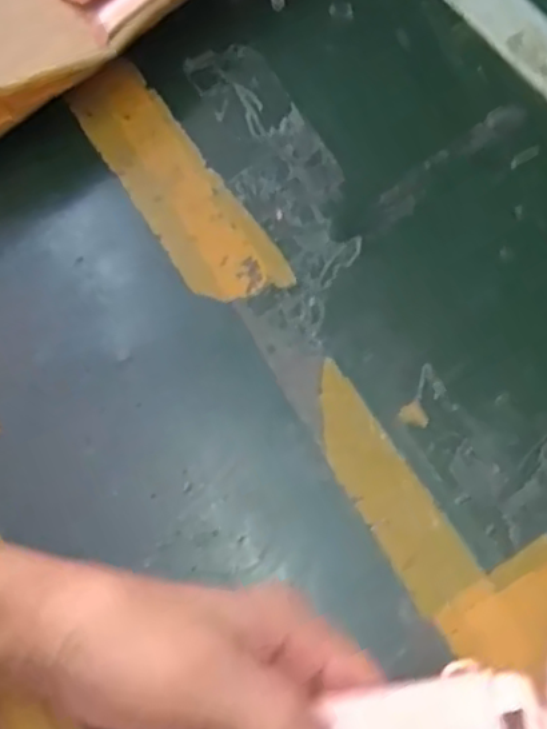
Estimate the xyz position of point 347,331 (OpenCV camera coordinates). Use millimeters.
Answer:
(38, -17, 421)

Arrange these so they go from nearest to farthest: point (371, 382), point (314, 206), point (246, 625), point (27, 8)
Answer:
point (246, 625) < point (371, 382) < point (314, 206) < point (27, 8)

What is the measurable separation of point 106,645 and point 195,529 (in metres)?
0.111

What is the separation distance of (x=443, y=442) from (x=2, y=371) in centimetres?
22.5

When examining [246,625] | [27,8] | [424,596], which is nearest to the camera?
[246,625]

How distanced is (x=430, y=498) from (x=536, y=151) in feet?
0.700

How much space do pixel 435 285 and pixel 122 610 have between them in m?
0.226

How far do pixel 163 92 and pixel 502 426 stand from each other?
0.300 meters

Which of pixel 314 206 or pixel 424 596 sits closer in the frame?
pixel 424 596

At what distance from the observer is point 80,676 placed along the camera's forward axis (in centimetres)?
28.7

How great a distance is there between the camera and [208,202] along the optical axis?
18.10 inches

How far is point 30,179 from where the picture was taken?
49.7 cm

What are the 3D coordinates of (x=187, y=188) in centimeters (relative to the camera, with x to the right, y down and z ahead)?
(-4.9, -10.0, 46.4)

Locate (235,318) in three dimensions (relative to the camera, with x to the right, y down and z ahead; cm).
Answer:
(-1.9, -2.5, 43.1)

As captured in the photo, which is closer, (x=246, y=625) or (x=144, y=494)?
(x=246, y=625)

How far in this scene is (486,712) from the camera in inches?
10.86

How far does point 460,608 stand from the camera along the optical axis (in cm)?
36.2

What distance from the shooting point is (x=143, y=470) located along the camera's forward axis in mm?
402

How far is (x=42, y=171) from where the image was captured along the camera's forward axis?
0.500 metres

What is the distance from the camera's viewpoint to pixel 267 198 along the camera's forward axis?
46.5cm

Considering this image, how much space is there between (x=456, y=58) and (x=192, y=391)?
262 millimetres

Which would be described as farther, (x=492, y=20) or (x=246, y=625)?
(x=492, y=20)

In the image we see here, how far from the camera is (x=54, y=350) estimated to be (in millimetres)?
440
